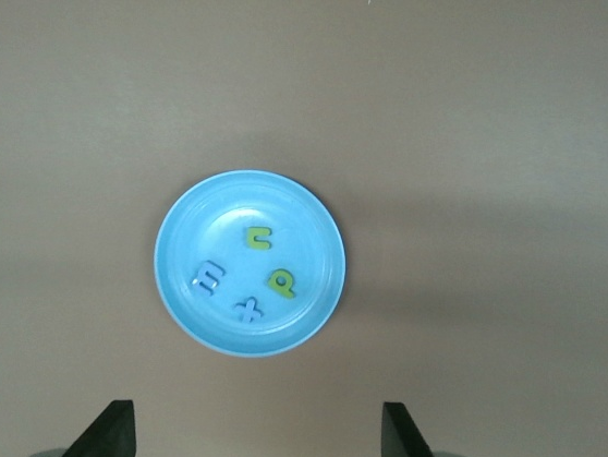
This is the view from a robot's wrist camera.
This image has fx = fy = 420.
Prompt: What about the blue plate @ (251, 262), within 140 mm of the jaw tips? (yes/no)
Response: No

